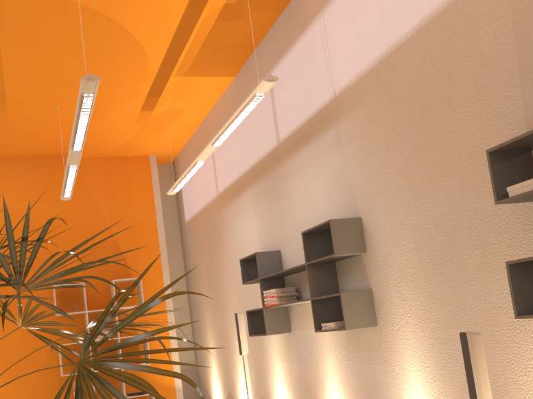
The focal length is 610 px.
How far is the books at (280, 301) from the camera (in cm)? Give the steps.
Endpoints: (263, 303), (297, 298)
Real size ≈ 31.5 cm
Size in the image = √((297 − 263)² + (303 − 298)²) = 34 px
Distance = focal length × real size / size in the image = 610 × 31.5 / 34 = 565.1 cm
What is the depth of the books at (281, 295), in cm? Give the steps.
Endpoints: (263, 296), (298, 294)
Real size ≈ 31.5 cm
Size in the image = √((298 − 263)² + (296 − 294)²) = 35 px
Distance = focal length × real size / size in the image = 610 × 31.5 / 35 = 549.0 cm
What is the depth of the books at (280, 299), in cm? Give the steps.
Endpoints: (264, 302), (296, 297)
Real size ≈ 29.1 cm
Size in the image = √((296 − 264)² + (302 − 297)²) = 32 px
Distance = focal length × real size / size in the image = 610 × 29.1 / 32 = 554.7 cm
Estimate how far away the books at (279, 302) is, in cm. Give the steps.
Endpoints: (264, 306), (297, 300)
Real size ≈ 30.8 cm
Size in the image = √((297 − 264)² + (306 − 300)²) = 34 px
Distance = focal length × real size / size in the image = 610 × 30.8 / 34 = 552.6 cm
